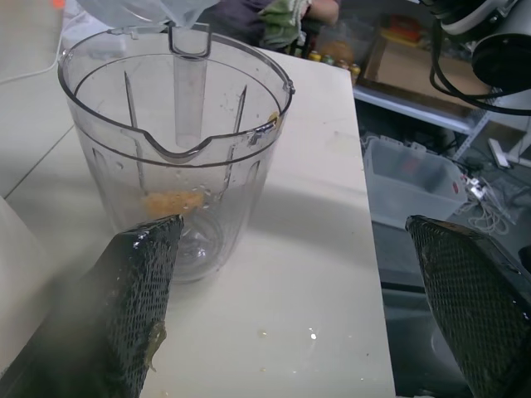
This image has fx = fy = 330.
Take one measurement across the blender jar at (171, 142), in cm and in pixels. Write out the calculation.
True span ≈ 12.1 cm
Opposite edges: (65, 90), (261, 187)
Span in pixels = sqrt((261 - 65)^2 + (187 - 90)^2) = 219 px
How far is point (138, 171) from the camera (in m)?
0.155
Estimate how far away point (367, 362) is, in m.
0.269
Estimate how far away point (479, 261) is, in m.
0.069
